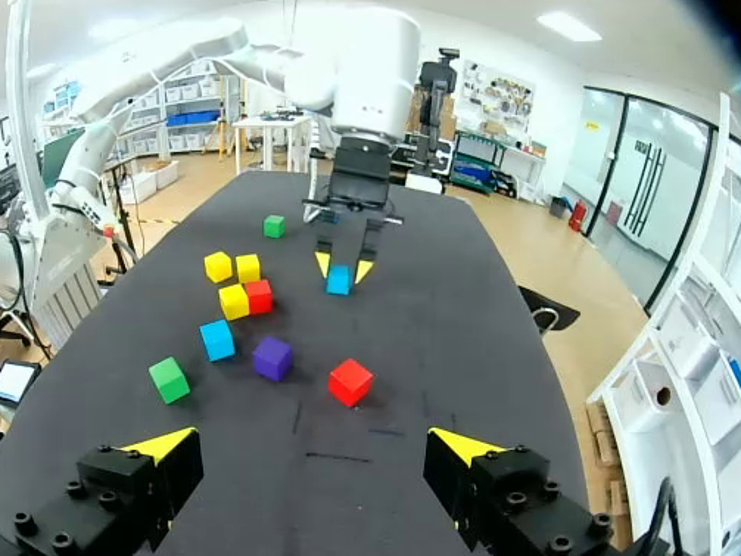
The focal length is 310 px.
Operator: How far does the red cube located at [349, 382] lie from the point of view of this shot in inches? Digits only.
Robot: 11.4
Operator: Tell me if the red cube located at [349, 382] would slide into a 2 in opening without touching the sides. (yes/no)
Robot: yes
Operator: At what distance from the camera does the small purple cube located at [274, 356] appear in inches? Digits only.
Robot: 12.0
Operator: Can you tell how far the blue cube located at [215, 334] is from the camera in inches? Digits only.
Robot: 12.6
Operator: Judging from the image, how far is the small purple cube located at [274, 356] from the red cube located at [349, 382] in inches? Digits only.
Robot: 3.1
